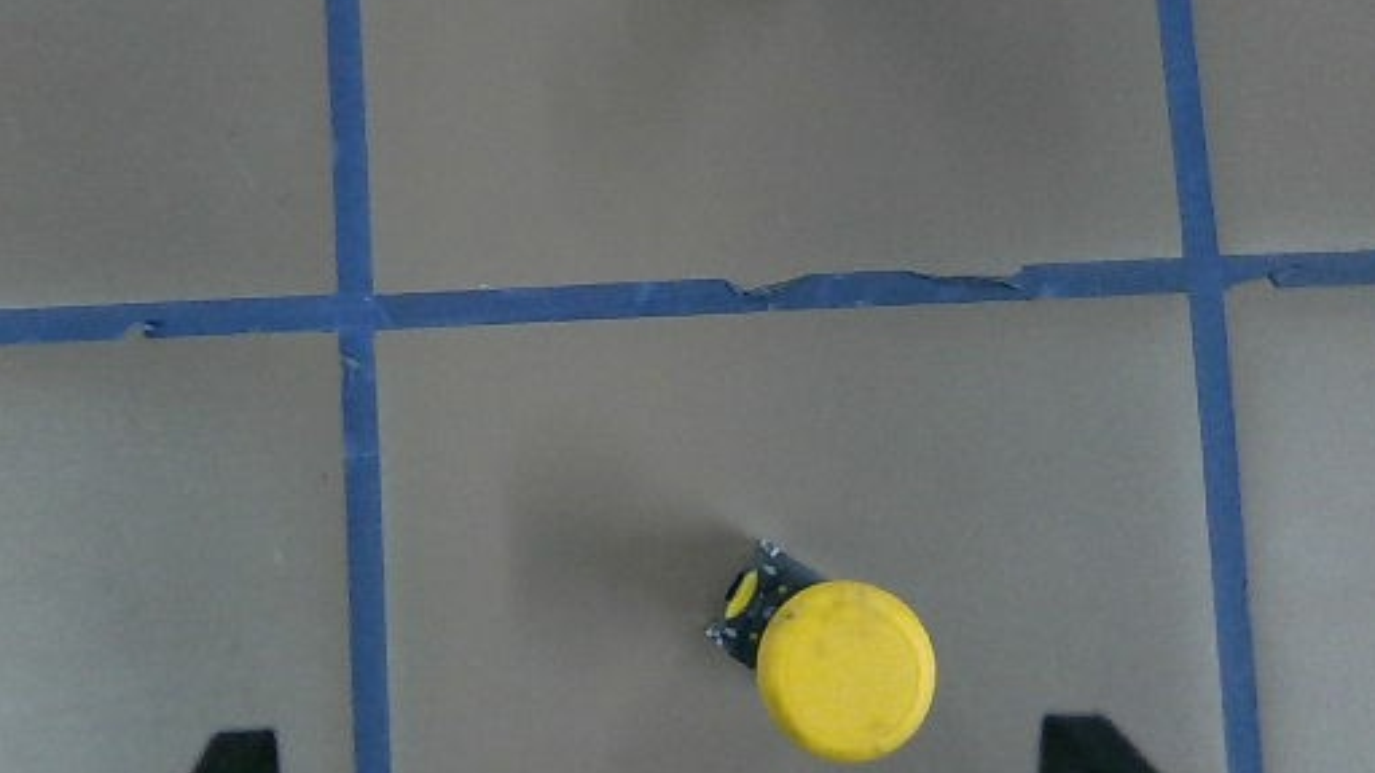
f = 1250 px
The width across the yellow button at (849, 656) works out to 3.6 centimeters.
